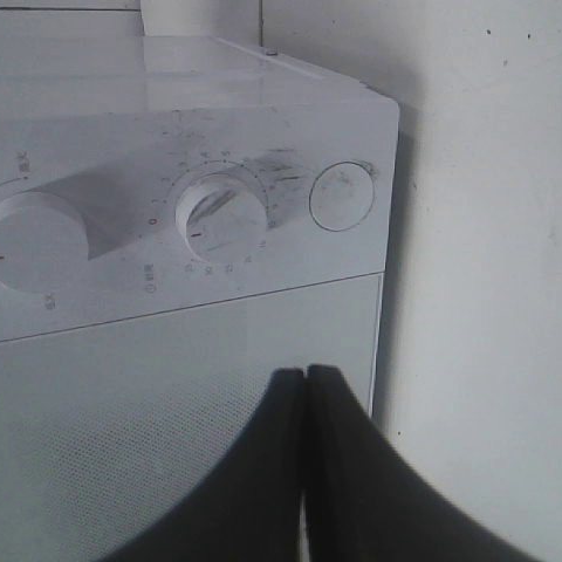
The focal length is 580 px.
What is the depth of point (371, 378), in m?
0.347
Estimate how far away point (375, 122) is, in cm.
27.8
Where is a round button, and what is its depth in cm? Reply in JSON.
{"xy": [343, 190], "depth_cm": 28.5}
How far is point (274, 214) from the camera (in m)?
0.276
